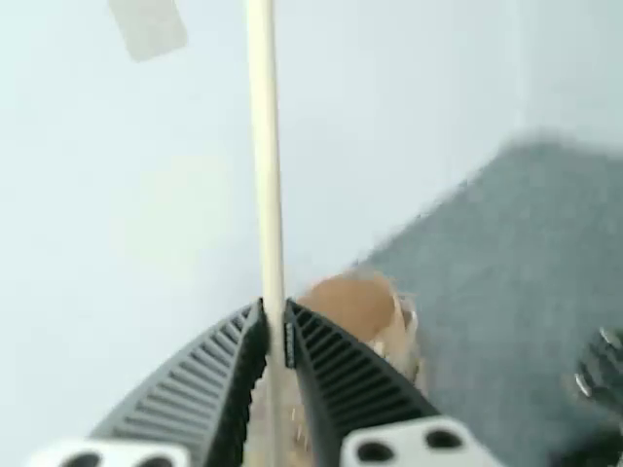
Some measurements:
From the lens, pixel (128, 311) is about 50.8 centimetres away.
Weighing pixel (119, 55) against pixel (82, 391) for camera distance, the nearer is pixel (119, 55).
Comparing pixel (614, 157) with pixel (470, 285), the object at greater depth is pixel (614, 157).
Of pixel (41, 185) and pixel (53, 404), the one nearer the lens is pixel (41, 185).
